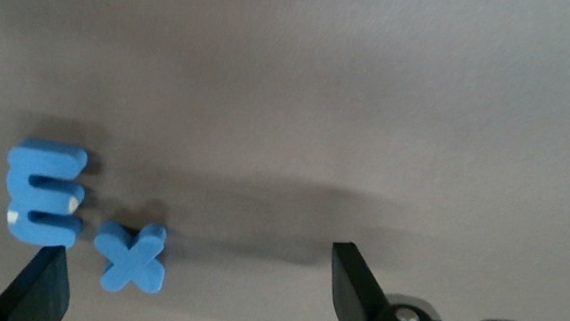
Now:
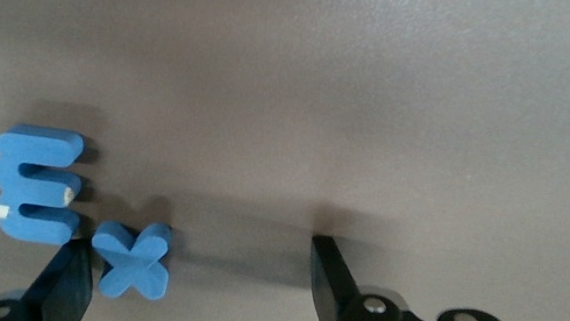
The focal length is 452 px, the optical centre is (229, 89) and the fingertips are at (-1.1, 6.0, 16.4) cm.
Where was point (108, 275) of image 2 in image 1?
[109, 271]
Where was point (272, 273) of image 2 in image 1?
[277, 254]
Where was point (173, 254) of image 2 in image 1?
[170, 250]
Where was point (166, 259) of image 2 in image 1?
[163, 256]
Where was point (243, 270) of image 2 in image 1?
[248, 252]
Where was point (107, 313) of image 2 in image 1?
[111, 302]
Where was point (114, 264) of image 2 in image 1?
[114, 261]
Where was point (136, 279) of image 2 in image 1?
[135, 275]
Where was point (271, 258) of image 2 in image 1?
[276, 240]
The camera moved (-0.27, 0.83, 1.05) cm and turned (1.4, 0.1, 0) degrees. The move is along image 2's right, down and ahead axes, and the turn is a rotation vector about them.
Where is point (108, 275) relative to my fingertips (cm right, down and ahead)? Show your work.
Match in image 1: (109, 271)
Lens distortion: small
With the camera's turn undone = (109, 271) rotated by (-1.4, -0.1, 0) degrees = (107, 284)
Parallax in y = 284 - 275 = 9 px, too small to triangulate
Depth: about 14.5 cm
Right of the camera = (x - centre x) * depth / focal length = (108 - 229) * 14.5 / 452 = -3.9 cm
Down from the camera = (y - centre y) * depth / focal length = (275 - 89) * 14.5 / 452 = 6.0 cm
Offset = (right, down, depth) - fingertips = (-3.9, 6.0, 14.5) - (-1.1, 6.0, 16.4) = (-2.8, 0.0, -1.9) cm
Between the fingers? maybe
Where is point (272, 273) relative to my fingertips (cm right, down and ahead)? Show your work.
Match in image 1: (277, 254)
Lens distortion: small
With the camera's turn undone = (277, 254) rotated by (-1.4, -0.1, 0) degrees = (277, 267)
Parallax in y = 267 - 273 = -6 px, too small to triangulate
Depth: about 15.0 cm
Right of the camera = (x - centre x) * depth / focal length = (272 - 229) * 15.0 / 452 = 1.4 cm
Down from the camera = (y - centre y) * depth / focal length = (273 - 89) * 15.0 / 452 = 6.1 cm
Offset = (right, down, depth) - fingertips = (1.4, 6.1, 15.0) - (-1.1, 6.0, 16.4) = (2.5, 0.1, -1.4) cm
Between the fingers? maybe
